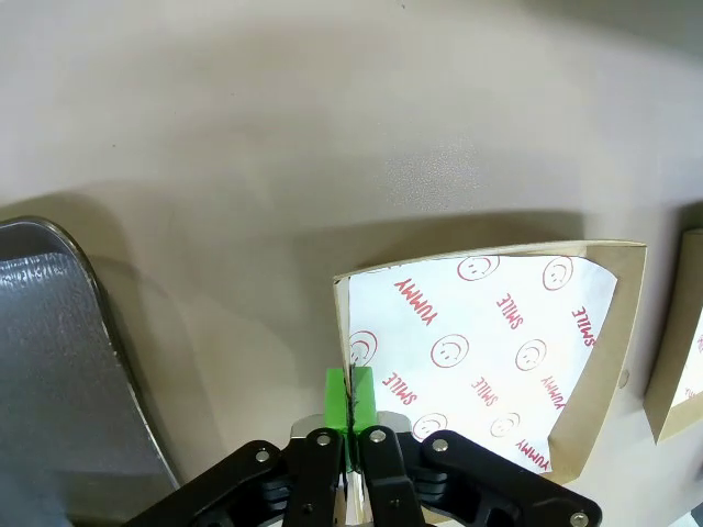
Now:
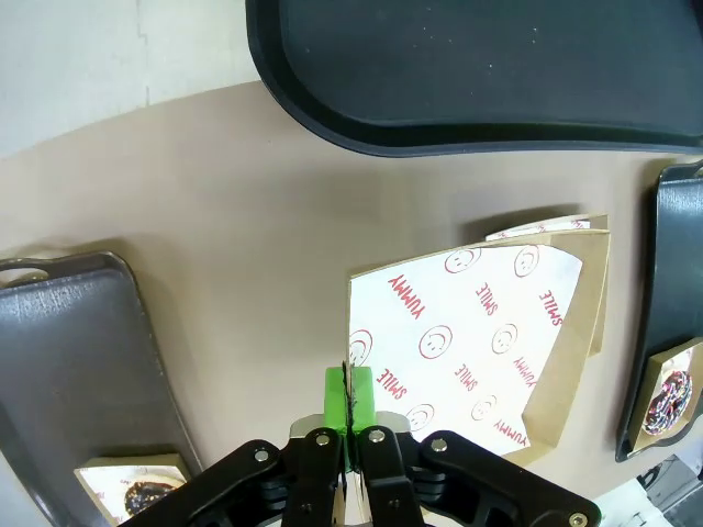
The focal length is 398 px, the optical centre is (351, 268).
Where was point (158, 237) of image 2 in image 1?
[150, 192]
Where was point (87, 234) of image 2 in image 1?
[18, 185]
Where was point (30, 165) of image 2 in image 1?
out of view
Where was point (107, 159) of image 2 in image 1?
[63, 38]
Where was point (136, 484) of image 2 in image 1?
out of view
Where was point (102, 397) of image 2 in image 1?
[64, 460]
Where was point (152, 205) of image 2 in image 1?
[140, 124]
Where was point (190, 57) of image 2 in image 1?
out of view
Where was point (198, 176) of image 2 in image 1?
[246, 63]
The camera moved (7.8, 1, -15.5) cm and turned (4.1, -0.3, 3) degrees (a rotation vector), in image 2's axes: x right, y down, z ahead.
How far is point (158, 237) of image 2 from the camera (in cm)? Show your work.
In image 1: (150, 192)
Lens distortion: too large to triangulate
Estimated depth ≈ 29.3 cm
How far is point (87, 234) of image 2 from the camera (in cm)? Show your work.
In image 1: (18, 185)
Lens distortion: too large to triangulate
Estimated depth ≈ 28.4 cm
